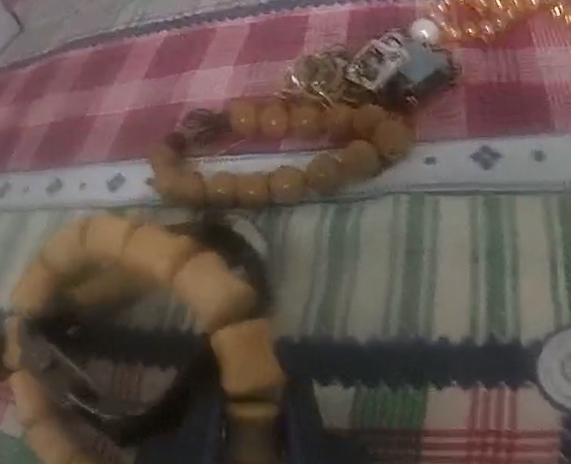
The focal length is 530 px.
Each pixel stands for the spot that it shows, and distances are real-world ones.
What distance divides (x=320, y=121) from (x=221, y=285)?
77 mm

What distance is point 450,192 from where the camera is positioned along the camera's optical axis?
0.148 meters

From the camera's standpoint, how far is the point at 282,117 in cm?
17.8

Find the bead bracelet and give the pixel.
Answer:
[164,335]

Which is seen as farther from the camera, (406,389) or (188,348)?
(188,348)

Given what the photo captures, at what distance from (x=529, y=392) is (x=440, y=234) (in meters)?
0.050

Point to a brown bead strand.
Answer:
[276, 163]

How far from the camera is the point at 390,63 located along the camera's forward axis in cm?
17.3

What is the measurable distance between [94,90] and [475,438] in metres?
0.219

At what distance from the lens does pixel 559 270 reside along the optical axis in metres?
0.125

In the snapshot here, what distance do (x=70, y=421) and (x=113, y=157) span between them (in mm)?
110

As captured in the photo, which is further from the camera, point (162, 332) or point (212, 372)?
point (162, 332)

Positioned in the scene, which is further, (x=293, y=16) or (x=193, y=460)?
(x=293, y=16)

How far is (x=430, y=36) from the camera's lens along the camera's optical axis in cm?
18.5

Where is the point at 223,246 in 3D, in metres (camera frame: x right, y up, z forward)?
(-0.016, -0.004, 0.138)

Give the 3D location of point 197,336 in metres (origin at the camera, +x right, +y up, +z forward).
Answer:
(-0.025, -0.030, 0.147)

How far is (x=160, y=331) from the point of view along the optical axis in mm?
151

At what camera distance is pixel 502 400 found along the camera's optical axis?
11.1 centimetres

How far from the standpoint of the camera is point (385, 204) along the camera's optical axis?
15.2cm
